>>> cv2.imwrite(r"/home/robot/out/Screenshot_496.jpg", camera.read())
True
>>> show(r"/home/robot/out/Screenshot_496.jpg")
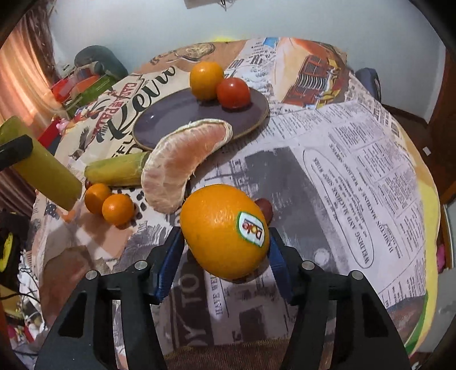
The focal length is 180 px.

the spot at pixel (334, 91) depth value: 22.8 centimetres.
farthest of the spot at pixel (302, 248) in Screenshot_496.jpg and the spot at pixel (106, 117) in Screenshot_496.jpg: The spot at pixel (106, 117) in Screenshot_496.jpg.
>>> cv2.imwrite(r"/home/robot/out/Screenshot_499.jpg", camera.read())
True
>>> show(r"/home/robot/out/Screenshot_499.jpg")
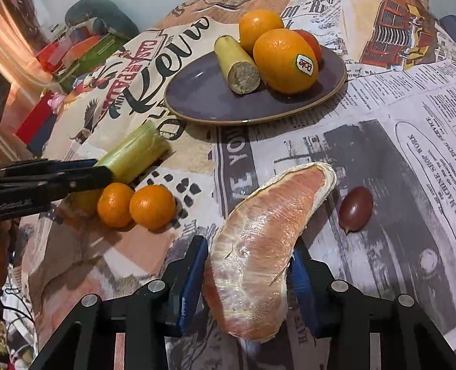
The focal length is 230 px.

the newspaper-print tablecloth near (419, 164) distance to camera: 12.3 centimetres.
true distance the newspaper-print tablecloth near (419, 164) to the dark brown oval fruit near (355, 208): 7.1 centimetres.
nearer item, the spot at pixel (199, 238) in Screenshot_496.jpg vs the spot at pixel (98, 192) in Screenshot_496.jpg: The spot at pixel (199, 238) in Screenshot_496.jpg.
